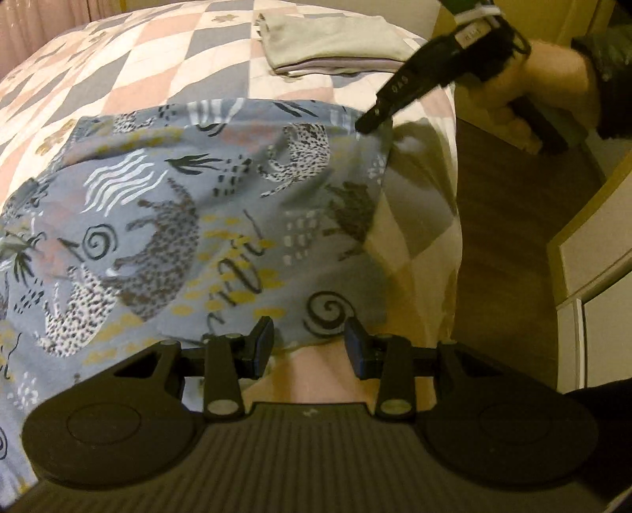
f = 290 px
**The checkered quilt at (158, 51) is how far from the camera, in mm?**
384 millimetres.

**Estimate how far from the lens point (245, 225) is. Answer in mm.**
197 millimetres.

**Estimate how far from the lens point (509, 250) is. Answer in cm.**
99.1 centimetres.

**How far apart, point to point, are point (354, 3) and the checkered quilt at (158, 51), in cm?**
131.1 centimetres.

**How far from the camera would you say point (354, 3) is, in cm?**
112.1 centimetres.

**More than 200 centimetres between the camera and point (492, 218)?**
Nope.

